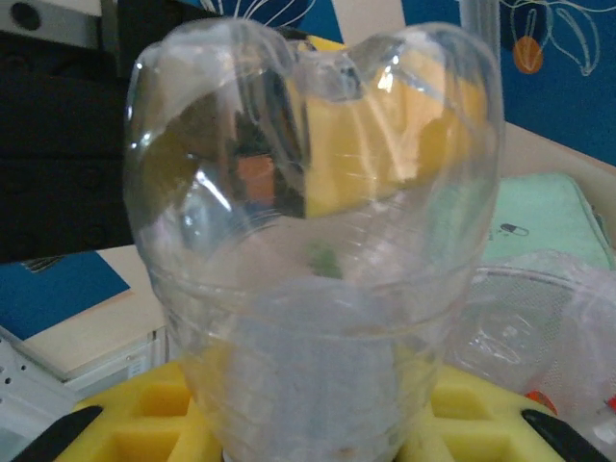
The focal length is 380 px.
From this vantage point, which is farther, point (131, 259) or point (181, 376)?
point (131, 259)

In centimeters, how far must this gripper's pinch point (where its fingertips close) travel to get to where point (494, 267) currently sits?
25.2

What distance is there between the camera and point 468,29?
0.634 meters

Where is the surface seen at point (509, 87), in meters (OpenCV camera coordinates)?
(0.360, -0.255, 0.663)

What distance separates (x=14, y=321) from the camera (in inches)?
27.06

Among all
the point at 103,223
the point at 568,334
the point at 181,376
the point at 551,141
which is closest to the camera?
the point at 181,376

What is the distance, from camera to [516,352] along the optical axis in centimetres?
29.0

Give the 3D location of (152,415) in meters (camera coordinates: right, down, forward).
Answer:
(-0.026, 0.032, 0.064)

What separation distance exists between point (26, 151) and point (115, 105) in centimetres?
2.4

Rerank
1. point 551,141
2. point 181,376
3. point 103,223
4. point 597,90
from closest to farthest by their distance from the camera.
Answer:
1. point 181,376
2. point 103,223
3. point 597,90
4. point 551,141

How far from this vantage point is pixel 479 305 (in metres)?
0.306

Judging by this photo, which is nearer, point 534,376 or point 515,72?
point 534,376

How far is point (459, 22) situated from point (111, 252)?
0.722 metres

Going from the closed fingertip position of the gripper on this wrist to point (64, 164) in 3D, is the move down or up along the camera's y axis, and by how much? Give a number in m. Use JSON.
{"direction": "up", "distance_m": 0.050}

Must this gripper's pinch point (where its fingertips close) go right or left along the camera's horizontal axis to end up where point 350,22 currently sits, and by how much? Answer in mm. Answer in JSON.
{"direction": "right", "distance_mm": 68}

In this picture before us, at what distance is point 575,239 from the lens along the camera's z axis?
1.703ft

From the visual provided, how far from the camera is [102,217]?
10.0 cm

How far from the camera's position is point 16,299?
66.5 centimetres

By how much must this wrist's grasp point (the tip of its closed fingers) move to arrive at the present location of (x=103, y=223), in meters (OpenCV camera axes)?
(-0.055, -0.036, 0.006)

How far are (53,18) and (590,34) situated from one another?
61.8 centimetres

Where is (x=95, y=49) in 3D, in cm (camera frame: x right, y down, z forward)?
(-5.7, -4.9, 10.2)

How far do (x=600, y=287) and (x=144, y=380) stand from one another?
0.971ft

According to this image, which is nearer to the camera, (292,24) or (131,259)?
(292,24)

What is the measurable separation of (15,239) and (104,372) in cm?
79.8

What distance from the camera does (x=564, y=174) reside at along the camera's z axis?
2.012 feet

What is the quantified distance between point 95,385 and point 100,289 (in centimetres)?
20.2

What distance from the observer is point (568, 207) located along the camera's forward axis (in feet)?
1.848
